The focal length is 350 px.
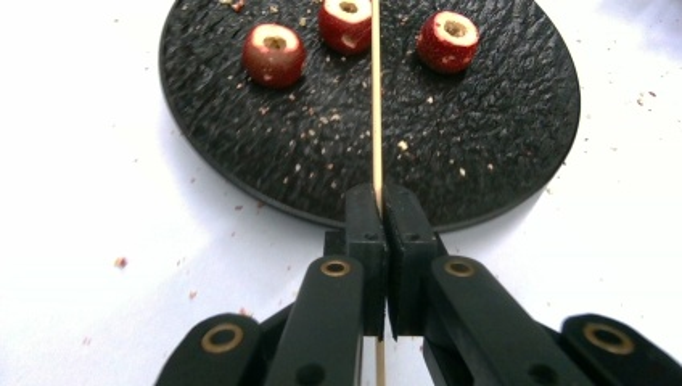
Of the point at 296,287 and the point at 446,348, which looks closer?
the point at 446,348

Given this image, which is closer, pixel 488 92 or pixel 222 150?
pixel 222 150

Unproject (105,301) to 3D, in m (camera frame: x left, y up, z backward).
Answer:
(0.090, -0.041, -0.132)

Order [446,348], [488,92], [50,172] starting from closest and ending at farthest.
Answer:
[446,348]
[50,172]
[488,92]

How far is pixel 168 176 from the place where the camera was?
157 millimetres

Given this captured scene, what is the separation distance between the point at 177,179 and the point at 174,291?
0.050 metres

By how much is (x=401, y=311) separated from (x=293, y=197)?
2.73 inches

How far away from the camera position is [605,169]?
0.182 meters

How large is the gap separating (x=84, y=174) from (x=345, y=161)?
116 millimetres

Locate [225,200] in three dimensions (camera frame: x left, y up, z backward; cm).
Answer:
(5.1, -0.3, -15.5)

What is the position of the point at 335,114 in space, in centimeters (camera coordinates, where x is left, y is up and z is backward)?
(0.3, 3.8, -16.9)

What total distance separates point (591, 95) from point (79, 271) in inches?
10.84

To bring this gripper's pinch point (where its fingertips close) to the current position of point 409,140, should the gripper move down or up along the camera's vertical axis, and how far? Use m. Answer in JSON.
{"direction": "up", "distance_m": 0.032}

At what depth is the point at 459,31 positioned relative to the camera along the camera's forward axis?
18.2cm

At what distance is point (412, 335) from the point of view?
80 mm

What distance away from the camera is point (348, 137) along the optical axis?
0.535 feet

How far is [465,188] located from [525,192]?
0.079ft

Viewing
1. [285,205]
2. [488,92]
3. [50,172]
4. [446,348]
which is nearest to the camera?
[446,348]

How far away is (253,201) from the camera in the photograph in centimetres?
15.5

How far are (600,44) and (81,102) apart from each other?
1.014 ft

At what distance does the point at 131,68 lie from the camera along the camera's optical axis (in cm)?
18.2

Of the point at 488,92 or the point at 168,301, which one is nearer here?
the point at 168,301

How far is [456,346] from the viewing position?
6.6cm

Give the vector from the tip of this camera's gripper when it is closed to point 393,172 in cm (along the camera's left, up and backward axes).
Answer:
(-1.3, 1.6, -4.1)

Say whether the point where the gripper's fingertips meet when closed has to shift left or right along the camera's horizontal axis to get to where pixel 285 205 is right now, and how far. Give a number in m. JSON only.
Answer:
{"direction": "left", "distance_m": 0.030}

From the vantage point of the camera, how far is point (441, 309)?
6.6 centimetres

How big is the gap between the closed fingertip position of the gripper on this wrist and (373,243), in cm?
3.6
